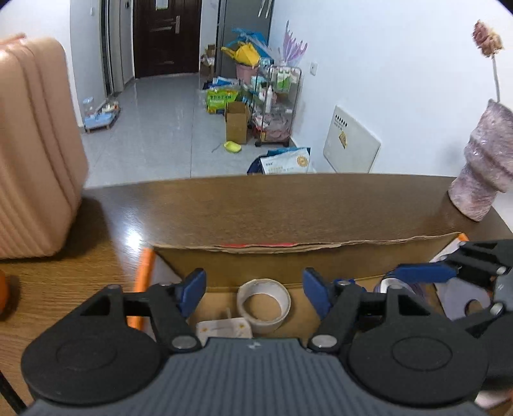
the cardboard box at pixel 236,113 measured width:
17.1cm.
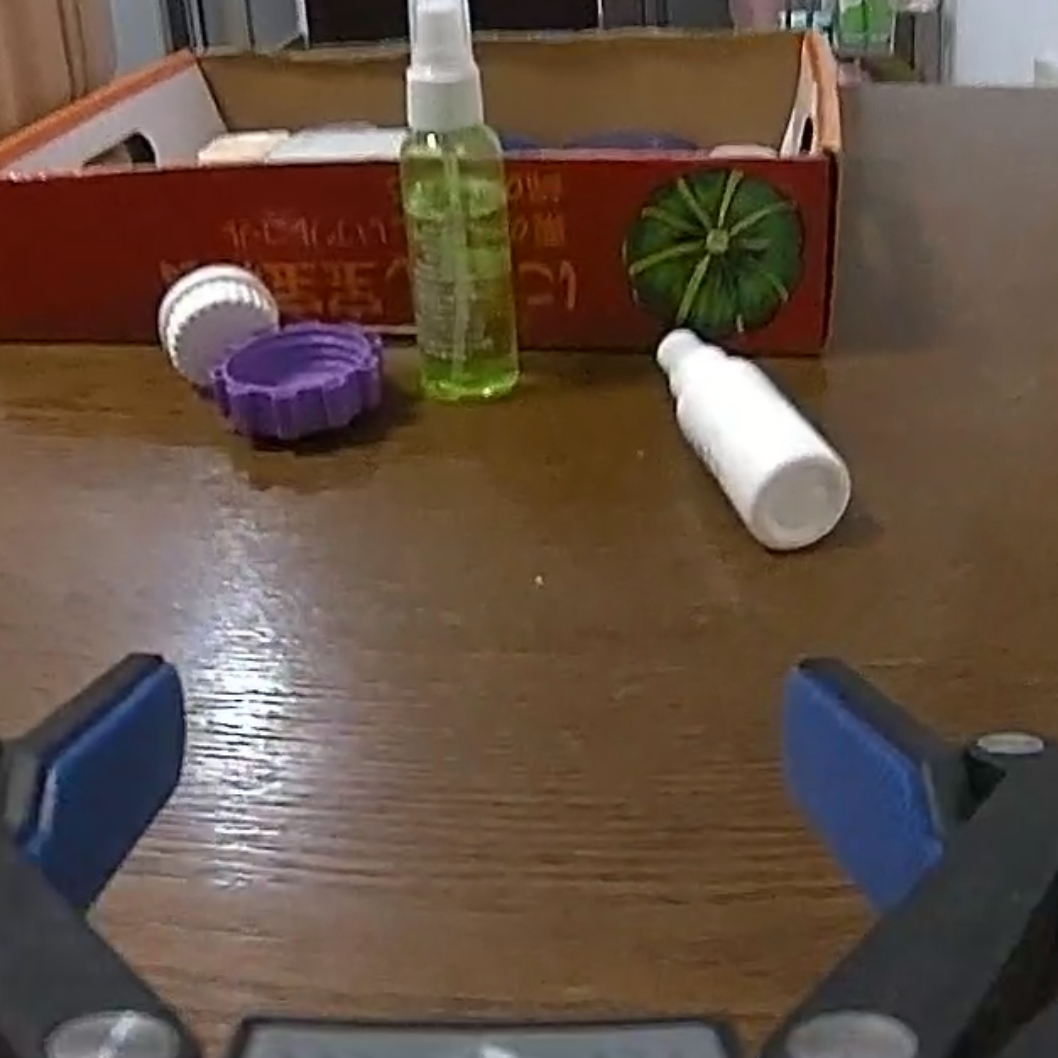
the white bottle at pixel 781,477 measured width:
2.8cm.
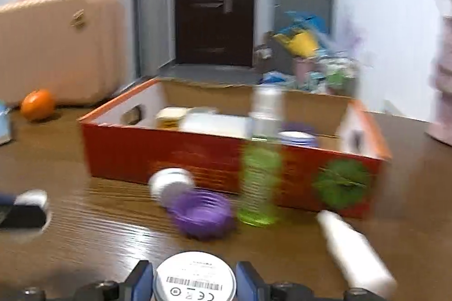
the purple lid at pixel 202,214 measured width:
5.8cm.
